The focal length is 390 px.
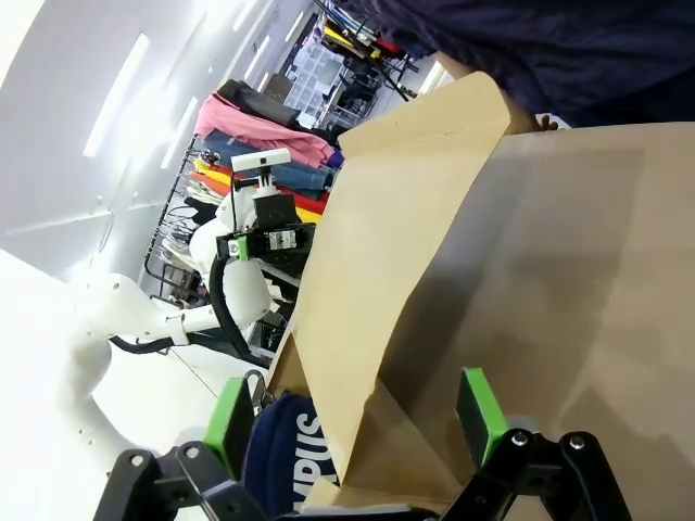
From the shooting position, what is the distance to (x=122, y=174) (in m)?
3.58

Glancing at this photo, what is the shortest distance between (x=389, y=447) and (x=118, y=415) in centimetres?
177.9

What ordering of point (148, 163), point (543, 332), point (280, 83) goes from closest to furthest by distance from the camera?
point (543, 332), point (148, 163), point (280, 83)

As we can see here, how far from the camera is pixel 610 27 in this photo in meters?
0.18

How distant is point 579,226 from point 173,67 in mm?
4508

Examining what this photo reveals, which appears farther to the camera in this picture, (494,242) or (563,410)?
(494,242)

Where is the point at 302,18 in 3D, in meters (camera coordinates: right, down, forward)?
(-0.749, -4.069, 5.507)

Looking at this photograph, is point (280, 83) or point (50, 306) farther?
point (280, 83)

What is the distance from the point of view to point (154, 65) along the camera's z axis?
10.402 feet

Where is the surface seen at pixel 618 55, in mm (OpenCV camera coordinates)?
(187, -148, 198)

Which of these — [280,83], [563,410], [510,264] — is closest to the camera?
[563,410]

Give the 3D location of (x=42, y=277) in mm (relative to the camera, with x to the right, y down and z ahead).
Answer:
(-1665, 46, 1695)

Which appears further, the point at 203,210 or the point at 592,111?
the point at 203,210

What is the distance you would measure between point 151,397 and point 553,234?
6.177 feet

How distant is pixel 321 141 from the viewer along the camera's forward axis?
1.84m

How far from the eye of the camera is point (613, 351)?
0.493 ft

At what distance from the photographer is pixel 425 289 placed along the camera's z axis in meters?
0.35

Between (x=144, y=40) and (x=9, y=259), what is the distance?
220.4 cm

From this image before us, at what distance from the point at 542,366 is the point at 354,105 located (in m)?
6.38

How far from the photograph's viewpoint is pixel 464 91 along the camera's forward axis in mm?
176

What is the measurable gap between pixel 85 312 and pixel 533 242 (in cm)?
75.1

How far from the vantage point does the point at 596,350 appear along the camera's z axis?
160mm

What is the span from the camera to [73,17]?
1.68 meters
